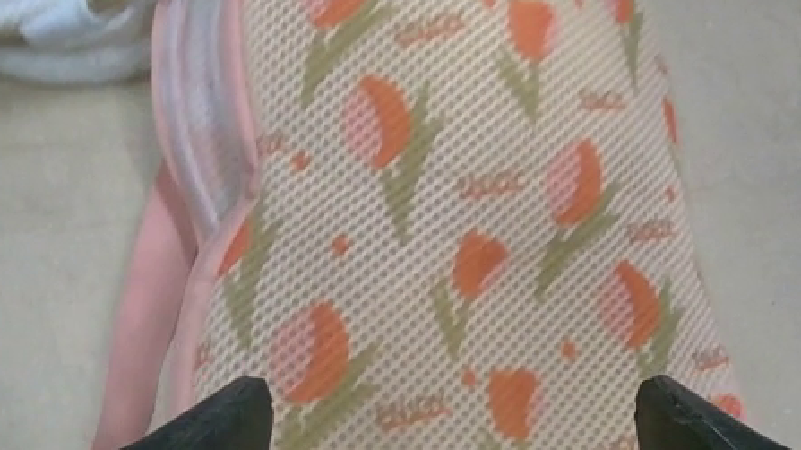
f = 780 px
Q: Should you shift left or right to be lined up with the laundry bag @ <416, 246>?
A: Left
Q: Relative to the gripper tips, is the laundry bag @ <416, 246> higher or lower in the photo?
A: Higher
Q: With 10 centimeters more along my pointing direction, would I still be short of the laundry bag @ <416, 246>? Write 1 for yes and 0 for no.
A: 0
